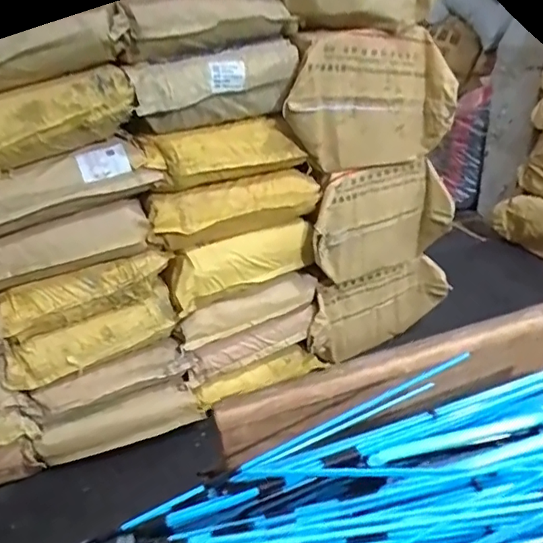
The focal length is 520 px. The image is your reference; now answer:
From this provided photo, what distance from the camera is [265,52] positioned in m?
1.139

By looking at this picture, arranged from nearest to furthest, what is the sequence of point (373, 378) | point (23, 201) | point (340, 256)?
point (373, 378) < point (23, 201) < point (340, 256)

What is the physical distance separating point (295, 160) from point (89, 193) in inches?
18.60

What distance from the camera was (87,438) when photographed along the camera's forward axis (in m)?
1.320

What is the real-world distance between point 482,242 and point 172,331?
60.34 inches

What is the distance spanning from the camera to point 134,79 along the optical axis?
3.636ft

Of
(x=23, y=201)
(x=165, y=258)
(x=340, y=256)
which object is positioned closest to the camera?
(x=23, y=201)

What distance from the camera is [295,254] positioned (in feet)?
4.490

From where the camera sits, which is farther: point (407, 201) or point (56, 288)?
point (407, 201)

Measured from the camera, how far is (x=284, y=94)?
3.915ft

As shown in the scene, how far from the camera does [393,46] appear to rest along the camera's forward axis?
1185mm

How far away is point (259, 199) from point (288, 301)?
300mm

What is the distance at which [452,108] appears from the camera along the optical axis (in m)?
1.253

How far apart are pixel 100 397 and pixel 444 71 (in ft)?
3.754

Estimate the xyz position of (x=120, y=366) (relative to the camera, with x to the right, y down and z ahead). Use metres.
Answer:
(-0.372, 0.235, 1.294)

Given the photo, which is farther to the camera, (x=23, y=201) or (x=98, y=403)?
(x=98, y=403)

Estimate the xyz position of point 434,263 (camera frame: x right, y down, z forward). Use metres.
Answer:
(0.473, -0.023, 1.525)

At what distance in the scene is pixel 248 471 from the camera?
0.884ft

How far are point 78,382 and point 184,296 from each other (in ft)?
1.076

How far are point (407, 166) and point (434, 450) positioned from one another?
1.157m

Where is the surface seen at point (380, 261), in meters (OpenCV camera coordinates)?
(0.308, -0.029, 1.475)

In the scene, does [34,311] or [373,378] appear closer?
[373,378]

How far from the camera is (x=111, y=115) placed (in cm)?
107.5
